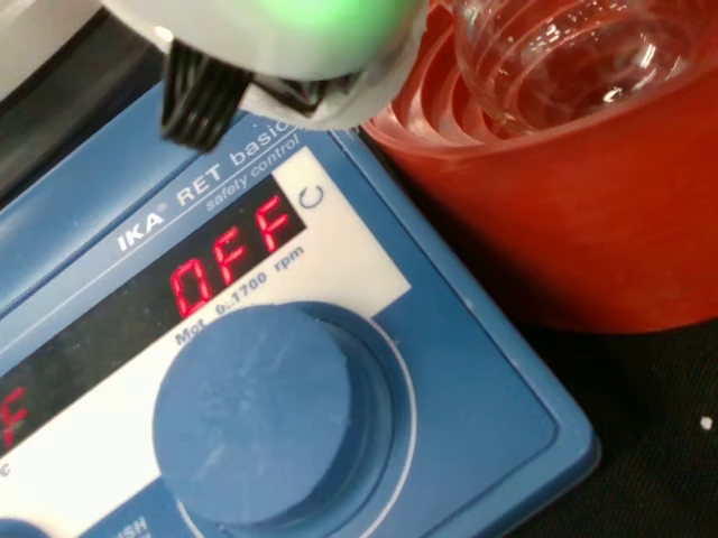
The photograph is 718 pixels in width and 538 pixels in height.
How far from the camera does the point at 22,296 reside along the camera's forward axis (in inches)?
5.59

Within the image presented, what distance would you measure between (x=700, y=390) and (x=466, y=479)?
0.154ft

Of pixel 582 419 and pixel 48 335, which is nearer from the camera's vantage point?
pixel 582 419

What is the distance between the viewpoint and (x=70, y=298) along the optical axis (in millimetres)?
136

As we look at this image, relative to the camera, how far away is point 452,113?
0.142 metres

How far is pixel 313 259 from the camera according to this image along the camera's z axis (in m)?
0.118

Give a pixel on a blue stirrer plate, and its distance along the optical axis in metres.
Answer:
[279, 369], 0.095 metres

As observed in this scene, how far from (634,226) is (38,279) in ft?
0.376

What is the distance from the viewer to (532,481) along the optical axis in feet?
0.300

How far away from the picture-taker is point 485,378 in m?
0.099

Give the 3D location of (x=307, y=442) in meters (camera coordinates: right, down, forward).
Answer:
(-0.007, 0.023, 0.090)

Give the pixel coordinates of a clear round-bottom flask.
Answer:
(558, 55)

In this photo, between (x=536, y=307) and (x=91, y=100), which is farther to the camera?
(x=91, y=100)

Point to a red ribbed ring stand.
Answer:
(585, 225)

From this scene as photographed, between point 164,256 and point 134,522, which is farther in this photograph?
point 164,256

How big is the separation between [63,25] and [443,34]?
9.0 cm

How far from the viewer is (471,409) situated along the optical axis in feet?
0.320

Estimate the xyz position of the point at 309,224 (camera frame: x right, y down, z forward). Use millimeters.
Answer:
(-9, -8, 121)

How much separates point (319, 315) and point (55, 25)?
0.105 metres

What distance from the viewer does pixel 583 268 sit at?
11.7 cm
